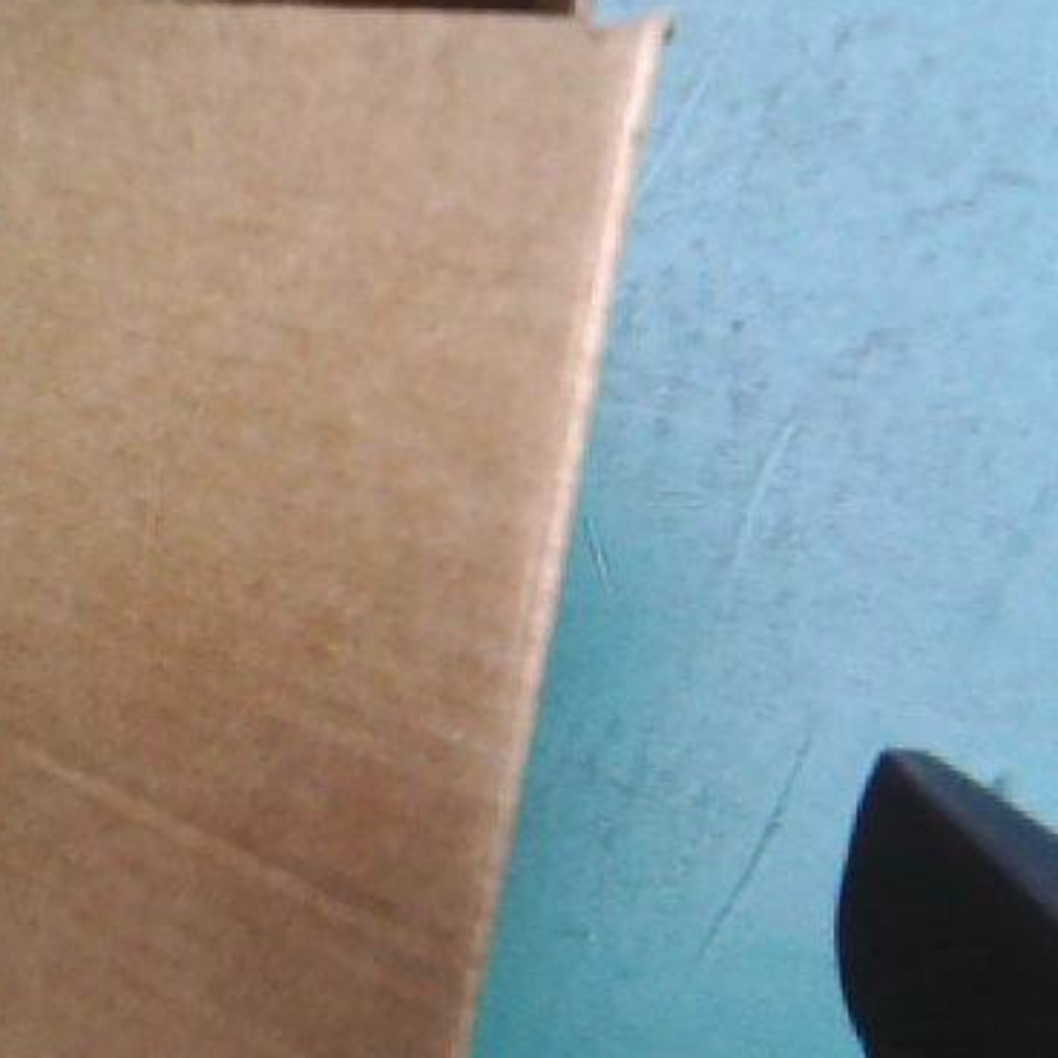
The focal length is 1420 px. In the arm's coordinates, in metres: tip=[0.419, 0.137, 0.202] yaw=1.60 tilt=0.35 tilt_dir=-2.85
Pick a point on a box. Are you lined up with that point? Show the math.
Box: at (150, 633)
Spot straight below the gripper: (347, 812)
Error right in the image ~ -0.021 m
Error up in the image ~ 0.014 m
Image right, in the arm's axes = (cos(yaw), sin(yaw)) = (cos(1.60), sin(1.60)) = (-0.029, 1.000)
Image up, in the arm's axes = (-sin(yaw), cos(yaw)) = (-1.000, -0.029)
Move = error right * image right + error up * image up = -0.021 * (-0.029, 1.000) + 0.014 * (-1.000, -0.029) = (-0.013, -0.021) m
New position = tip + move = (0.419, 0.137) + (-0.013, -0.021) = (0.406, 0.116) m
Distance to move = sqrt((-0.013)**2 + (-0.021)**2) = 0.025 m
Lined up (within 0.02 m)? 0.025 >= 0.02, so no
